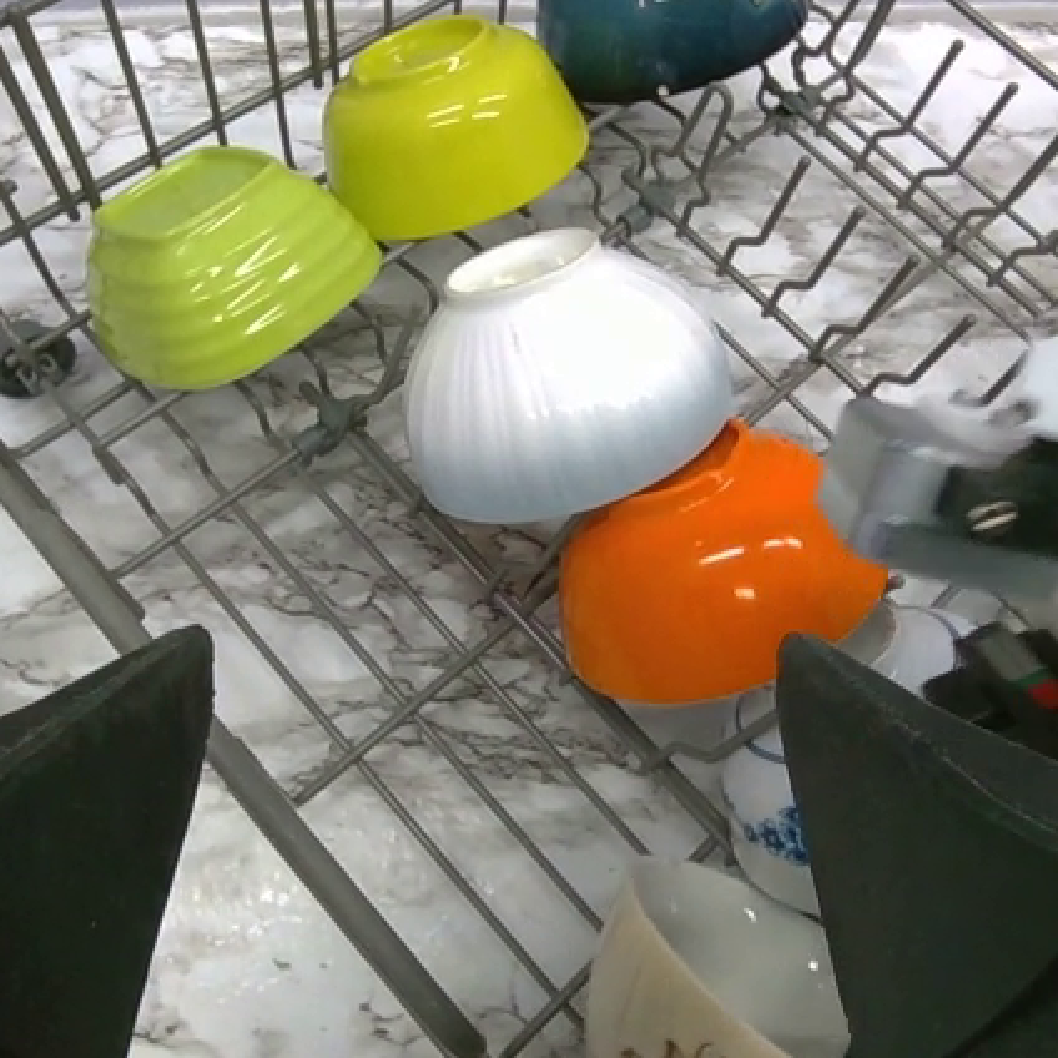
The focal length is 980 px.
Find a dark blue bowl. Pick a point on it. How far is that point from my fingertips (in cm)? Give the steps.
Where the fingertips would meet: at (493, 655), depth: about 14.9 cm
Dark blue bowl: at (655, 6), depth: about 39.5 cm
Forward = object depth - fingertip depth = 39.5 - 14.9 = 24.6 cm
Right of the fingertips: about 5.4 cm
Down from the fingertips: about -23.2 cm
Total distance = sqrt(forward^2 + right^2 + down^2) = sqrt(24.6^2 + 5.4^2 + (-23.2)^2) = 34.2 cm
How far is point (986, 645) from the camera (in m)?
0.201
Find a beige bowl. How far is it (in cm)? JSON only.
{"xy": [714, 1016], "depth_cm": 22.3}
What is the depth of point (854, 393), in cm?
45.4
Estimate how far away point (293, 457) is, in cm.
39.3
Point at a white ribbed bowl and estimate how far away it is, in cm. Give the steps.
Location: (570, 370)
Edges: (406, 423), (709, 322)
Span in pixels = sqrt((709 - 406)^2 + (423 - 322)^2) = 319 px
Real span: about 10.5 cm
Depth = focal length * real span / span in pixels = 980 * 10.5 / 319 = 32.3 cm
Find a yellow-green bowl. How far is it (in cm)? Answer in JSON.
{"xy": [455, 126], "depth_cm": 36.5}
